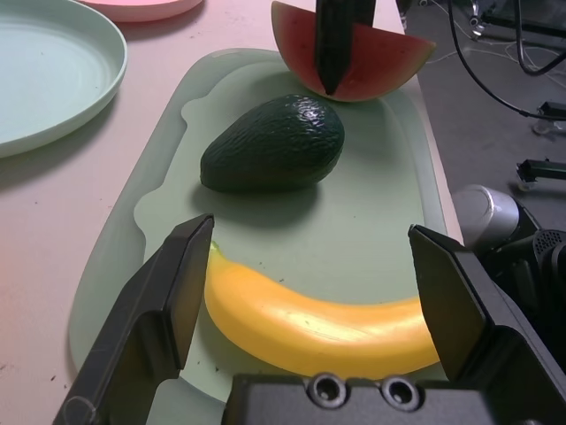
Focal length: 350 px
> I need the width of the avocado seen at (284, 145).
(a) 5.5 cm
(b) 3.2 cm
(a)
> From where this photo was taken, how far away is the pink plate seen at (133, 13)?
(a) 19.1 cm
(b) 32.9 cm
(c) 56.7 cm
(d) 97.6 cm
(b)
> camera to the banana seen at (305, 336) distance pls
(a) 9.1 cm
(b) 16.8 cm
(b)
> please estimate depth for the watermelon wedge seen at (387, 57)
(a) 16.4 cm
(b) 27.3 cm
(b)
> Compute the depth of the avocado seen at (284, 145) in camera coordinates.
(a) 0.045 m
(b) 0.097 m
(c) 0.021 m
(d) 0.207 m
(d)
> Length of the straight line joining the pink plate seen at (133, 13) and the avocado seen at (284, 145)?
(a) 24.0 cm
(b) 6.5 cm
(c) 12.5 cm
(a)
